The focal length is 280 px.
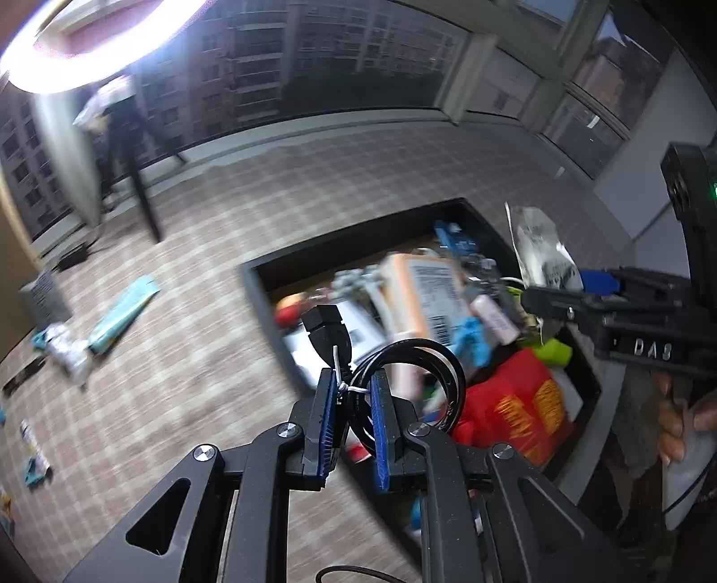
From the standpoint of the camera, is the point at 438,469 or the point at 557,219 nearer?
the point at 438,469

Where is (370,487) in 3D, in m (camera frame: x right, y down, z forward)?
(0.012, 0.137, 0.175)

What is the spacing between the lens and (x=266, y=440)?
0.236ft

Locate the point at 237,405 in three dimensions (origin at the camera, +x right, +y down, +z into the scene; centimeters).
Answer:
(-10.6, 9.0, 22.2)

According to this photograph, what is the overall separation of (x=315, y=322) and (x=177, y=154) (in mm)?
409

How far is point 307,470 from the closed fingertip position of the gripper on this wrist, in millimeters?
67

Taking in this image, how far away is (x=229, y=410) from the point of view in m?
0.218

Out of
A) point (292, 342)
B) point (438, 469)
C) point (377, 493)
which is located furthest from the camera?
point (292, 342)

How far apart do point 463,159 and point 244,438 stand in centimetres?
64.4

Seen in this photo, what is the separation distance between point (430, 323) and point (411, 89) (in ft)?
2.018

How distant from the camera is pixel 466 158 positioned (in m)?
0.534

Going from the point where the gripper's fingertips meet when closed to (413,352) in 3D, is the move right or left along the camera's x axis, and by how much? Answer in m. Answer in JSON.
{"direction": "right", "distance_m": 0.028}

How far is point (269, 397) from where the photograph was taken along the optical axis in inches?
9.13

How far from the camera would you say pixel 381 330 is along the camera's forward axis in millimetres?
234

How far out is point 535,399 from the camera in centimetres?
17.9

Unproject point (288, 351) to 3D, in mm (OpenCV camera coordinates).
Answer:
(-54, 37, 217)

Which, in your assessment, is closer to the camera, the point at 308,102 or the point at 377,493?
the point at 377,493

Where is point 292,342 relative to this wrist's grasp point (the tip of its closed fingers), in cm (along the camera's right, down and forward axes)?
(-5.2, -0.3, 9.7)

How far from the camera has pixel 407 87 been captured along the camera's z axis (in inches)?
19.82

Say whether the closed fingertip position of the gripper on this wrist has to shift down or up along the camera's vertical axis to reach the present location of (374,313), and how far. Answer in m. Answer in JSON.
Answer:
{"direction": "up", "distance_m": 0.027}

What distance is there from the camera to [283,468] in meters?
0.064

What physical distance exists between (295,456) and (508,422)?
17.1cm

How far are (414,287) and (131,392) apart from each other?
0.969 feet

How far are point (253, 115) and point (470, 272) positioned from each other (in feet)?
1.411

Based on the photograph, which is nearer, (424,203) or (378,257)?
(378,257)

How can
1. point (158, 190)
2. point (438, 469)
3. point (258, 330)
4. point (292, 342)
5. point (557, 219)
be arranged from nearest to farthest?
point (438, 469) < point (292, 342) < point (258, 330) < point (158, 190) < point (557, 219)

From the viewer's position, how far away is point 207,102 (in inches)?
11.71
